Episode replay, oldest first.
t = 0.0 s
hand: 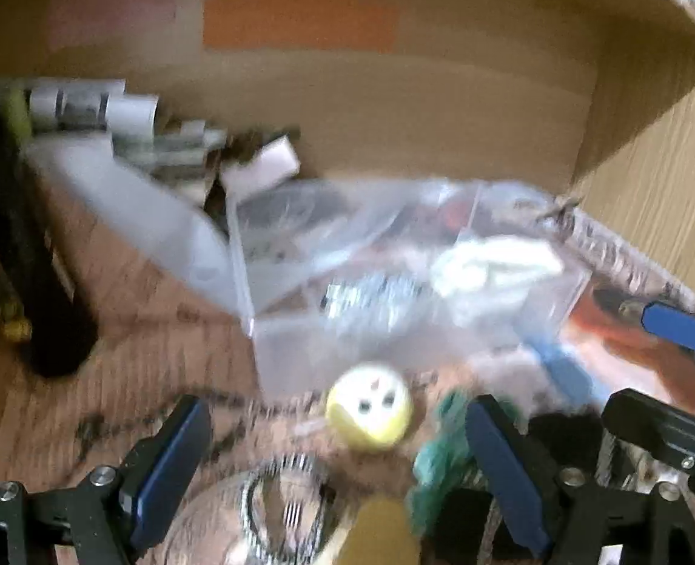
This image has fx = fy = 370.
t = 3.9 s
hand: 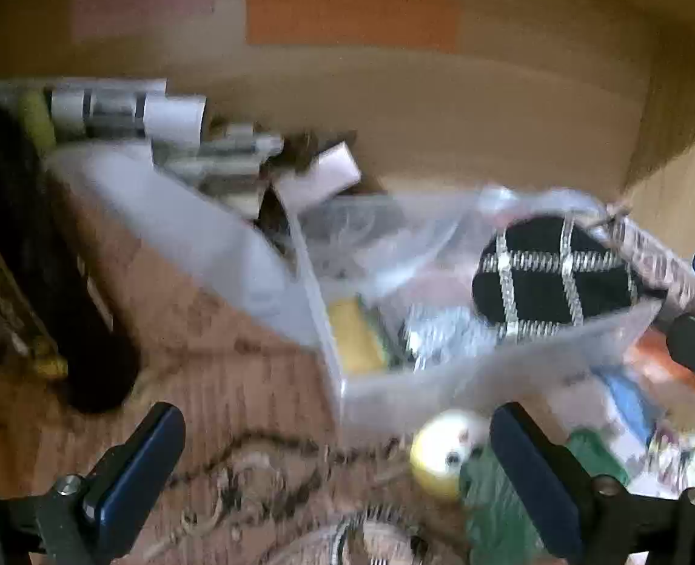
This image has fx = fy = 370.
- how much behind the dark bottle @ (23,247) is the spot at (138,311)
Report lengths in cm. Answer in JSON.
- {"estimate_cm": 8.5}
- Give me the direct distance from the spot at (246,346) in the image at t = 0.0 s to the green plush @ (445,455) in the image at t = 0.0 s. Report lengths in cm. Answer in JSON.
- {"estimate_cm": 16.5}
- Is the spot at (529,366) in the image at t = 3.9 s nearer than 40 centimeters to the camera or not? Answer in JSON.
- {"estimate": true}
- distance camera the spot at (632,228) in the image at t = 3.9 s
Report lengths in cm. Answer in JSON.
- {"estimate_cm": 43.5}
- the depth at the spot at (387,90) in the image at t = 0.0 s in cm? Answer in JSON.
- {"estimate_cm": 38.3}
